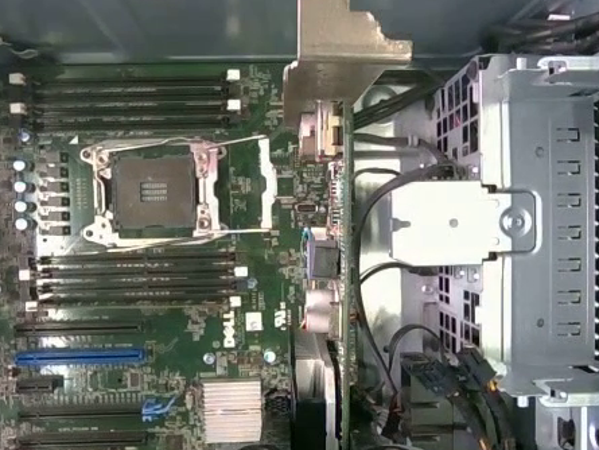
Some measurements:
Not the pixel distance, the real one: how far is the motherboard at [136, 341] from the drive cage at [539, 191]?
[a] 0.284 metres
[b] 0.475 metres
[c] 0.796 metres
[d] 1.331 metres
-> a
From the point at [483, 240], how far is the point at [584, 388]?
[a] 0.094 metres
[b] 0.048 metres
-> a
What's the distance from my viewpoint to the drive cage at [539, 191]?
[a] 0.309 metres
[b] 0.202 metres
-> a
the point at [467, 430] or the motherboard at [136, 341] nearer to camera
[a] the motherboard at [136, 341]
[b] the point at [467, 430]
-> b
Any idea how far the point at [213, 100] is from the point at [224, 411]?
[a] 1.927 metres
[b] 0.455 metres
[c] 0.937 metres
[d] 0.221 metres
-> d
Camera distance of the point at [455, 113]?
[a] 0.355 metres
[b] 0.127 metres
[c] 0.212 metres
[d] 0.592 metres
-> a
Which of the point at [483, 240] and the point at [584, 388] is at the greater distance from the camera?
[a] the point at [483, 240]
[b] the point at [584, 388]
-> a
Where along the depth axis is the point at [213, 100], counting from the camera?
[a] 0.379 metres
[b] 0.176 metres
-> a
